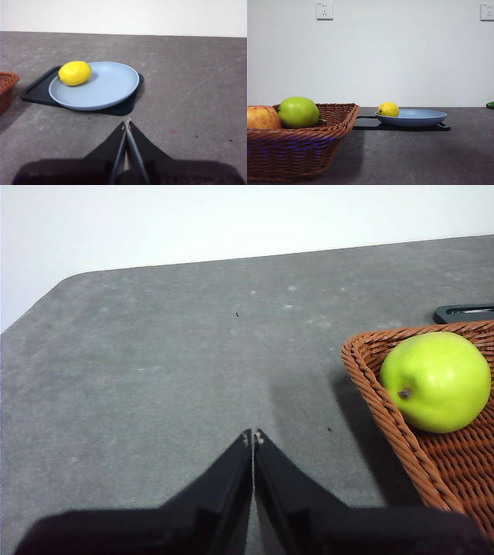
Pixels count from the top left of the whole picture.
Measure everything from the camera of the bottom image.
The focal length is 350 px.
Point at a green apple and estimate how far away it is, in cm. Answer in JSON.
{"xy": [437, 382], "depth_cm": 23.1}
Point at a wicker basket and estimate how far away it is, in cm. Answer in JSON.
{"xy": [432, 446], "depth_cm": 26.0}
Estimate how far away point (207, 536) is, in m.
0.061
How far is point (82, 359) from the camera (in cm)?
42.9
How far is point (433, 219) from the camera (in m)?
0.730
